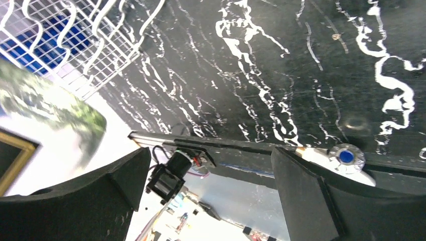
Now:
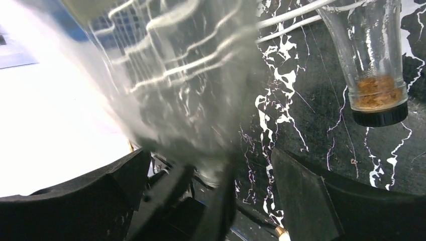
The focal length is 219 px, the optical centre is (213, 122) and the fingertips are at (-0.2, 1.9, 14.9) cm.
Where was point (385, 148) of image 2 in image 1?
[361, 1]
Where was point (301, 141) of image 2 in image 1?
[278, 47]
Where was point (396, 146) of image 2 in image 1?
out of view
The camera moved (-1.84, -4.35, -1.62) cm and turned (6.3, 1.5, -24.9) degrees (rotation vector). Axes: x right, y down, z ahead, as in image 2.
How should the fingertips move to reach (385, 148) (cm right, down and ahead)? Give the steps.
Same point in image 1: (361, 1)
Lens distortion: small
Corrected for the turn = (361, 1) rotated by (-6.3, -1.5, 24.9) degrees = (378, 99)
Disparity in y = 99 - 148 = -49 px
Pixels from centre = 99 - 122 = -23 px
Depth = (focal length × move down - pixels from centre × move ahead) / disparity = (219 × (-4.35) - (-23) × (-1.62)) / (-49) = (-952.65 - 37.26) / (-49) = -989.91 / (-49) = 20.2 cm
Right of the camera ≈ 16.1 cm
Down from the camera ≈ 2.4 cm
Offset = (right, down, depth) - fingertips = (16.1, 2.4, 20.2) - (-0.2, 1.9, 14.9) = (16.3, 0.5, 5.3) cm
Between the fingers? no
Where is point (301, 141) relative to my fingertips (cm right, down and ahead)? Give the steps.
Same point in image 1: (278, 47)
Lens distortion: small
Corrected for the turn = (278, 47) rotated by (-6.3, -1.5, 24.9) degrees = (290, 104)
Disparity in y = 104 - 141 = -37 px
Pixels from centre = 104 - 122 = -18 px
Depth = (focal length × move down - pixels from centre × move ahead) / disparity = (219 × (-4.35) - (-18) × (-1.62)) / (-37) = (-952.65 - 29.16) / (-37) = -981.81 / (-37) = 26.5 cm
Right of the camera ≈ 10.8 cm
Down from the camera ≈ 2.3 cm
Offset = (right, down, depth) - fingertips = (10.8, 2.3, 26.5) - (-0.2, 1.9, 14.9) = (11.0, 0.4, 11.6) cm
Between the fingers? no
